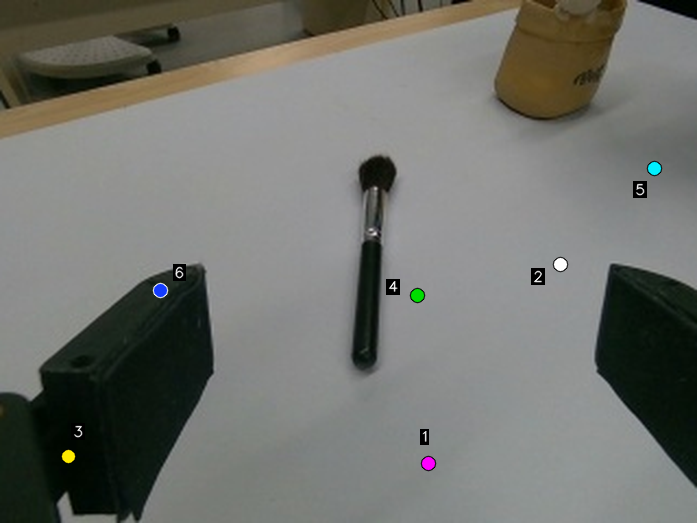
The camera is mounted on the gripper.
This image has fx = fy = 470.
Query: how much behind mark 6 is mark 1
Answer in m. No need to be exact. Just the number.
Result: 0.10
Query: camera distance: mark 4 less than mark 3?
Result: No.
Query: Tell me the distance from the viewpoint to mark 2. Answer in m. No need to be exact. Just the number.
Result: 0.26
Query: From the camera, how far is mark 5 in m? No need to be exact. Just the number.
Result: 0.32
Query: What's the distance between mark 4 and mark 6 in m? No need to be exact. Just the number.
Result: 0.17
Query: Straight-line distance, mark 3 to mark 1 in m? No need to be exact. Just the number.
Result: 0.15
